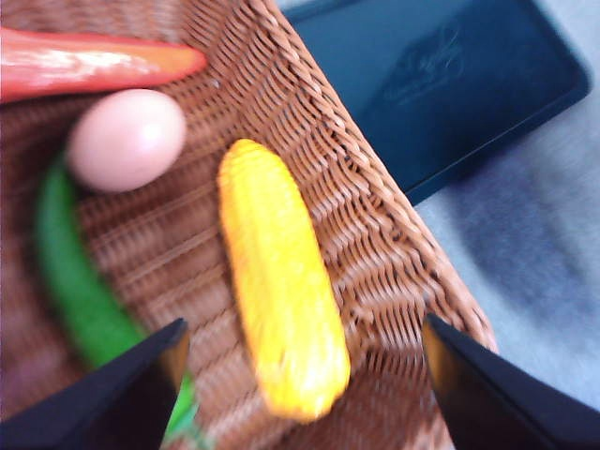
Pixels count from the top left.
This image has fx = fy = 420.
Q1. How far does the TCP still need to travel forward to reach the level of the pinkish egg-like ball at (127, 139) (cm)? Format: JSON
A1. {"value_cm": 10.6}

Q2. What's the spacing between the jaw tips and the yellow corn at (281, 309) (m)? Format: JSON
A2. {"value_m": 0.073}

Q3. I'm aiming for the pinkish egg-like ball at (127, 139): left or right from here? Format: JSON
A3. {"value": "left"}

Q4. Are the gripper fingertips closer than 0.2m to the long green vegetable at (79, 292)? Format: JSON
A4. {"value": true}

